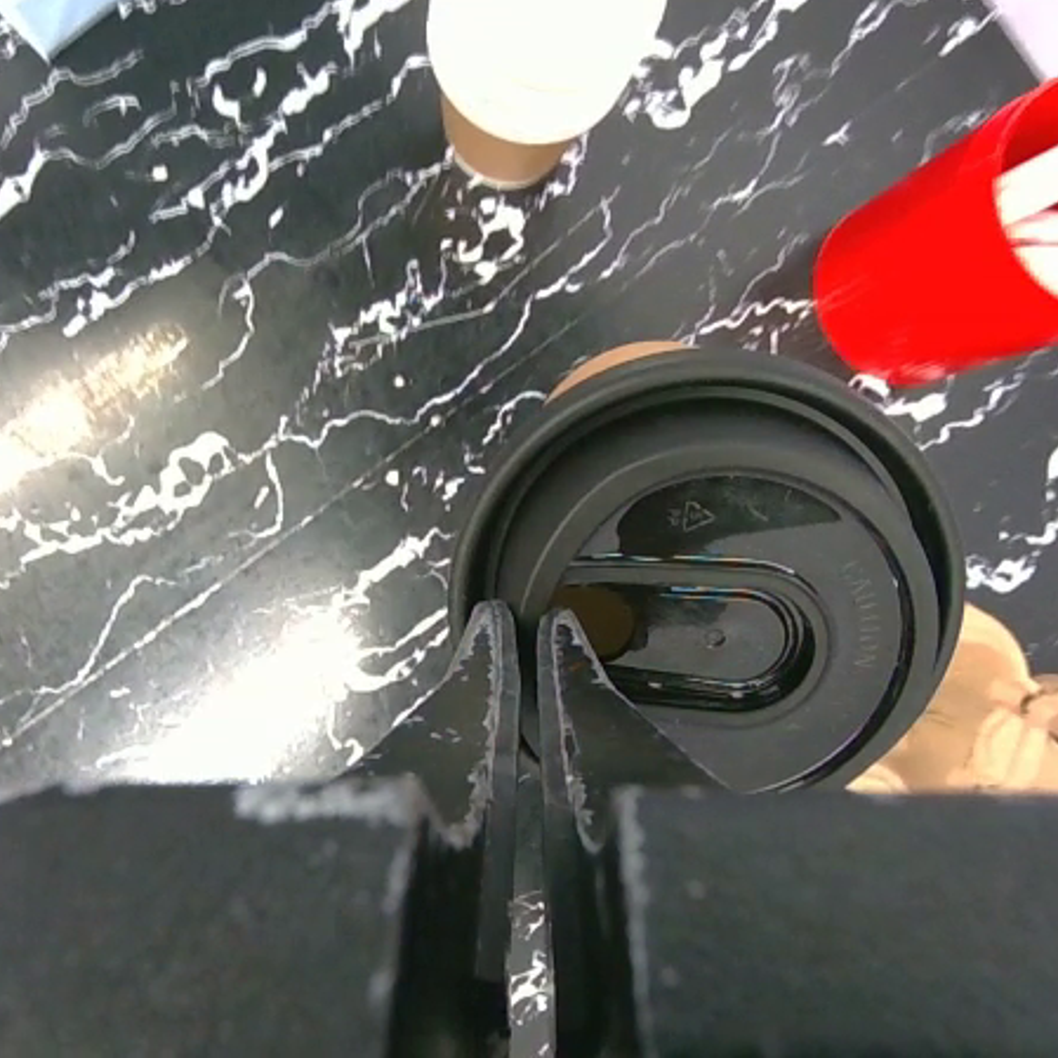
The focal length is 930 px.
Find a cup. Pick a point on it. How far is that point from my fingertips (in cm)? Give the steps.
Where the fingertips would meet: at (528, 623), depth ≈ 14.9 cm
Cup: at (924, 293), depth ≈ 41.9 cm
Forward = object depth − fingertip depth = 41.9 − 14.9 = 27.0 cm
Right of the fingertips ≈ 17.8 cm
Down from the fingertips ≈ -11.5 cm
Straight-line distance = √(forward² + right² + down²) = √(27.0² + 17.8² + (-11.5)²) = 34.3 cm
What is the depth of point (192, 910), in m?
0.031
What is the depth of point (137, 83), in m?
0.455
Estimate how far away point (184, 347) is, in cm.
45.3
